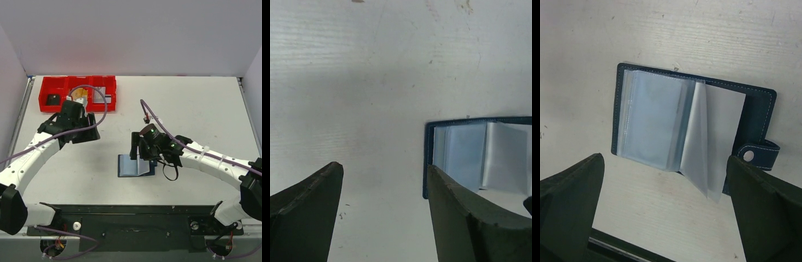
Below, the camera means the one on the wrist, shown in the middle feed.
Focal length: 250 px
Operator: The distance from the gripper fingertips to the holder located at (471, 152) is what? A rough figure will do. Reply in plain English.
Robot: The holder located at (471, 152) is 0.20m away.
